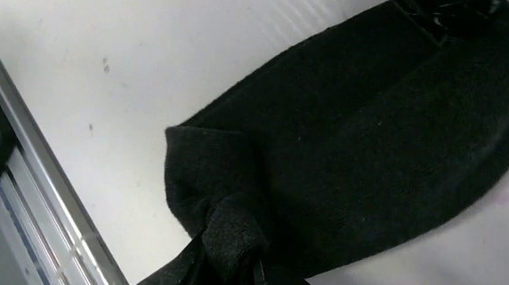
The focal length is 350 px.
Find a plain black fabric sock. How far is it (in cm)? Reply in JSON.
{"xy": [351, 146], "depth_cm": 13.3}
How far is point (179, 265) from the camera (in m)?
0.099
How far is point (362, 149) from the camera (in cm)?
13.0
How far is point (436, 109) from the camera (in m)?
0.115
